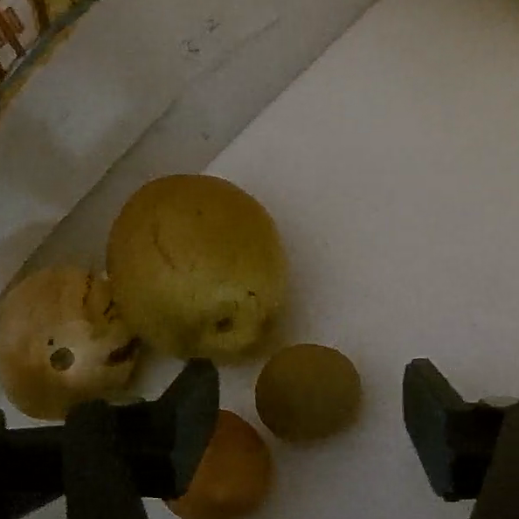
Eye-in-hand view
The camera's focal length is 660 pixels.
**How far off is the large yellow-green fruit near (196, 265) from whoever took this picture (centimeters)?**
Approximately 17.5 centimeters

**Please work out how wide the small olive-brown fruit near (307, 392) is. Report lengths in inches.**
Approximately 1.1 inches

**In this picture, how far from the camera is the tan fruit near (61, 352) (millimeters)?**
Approximately 187 millimeters

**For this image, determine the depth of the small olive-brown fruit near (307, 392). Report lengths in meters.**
Approximately 0.167 meters

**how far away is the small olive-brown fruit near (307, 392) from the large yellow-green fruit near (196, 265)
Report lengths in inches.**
Approximately 1.8 inches

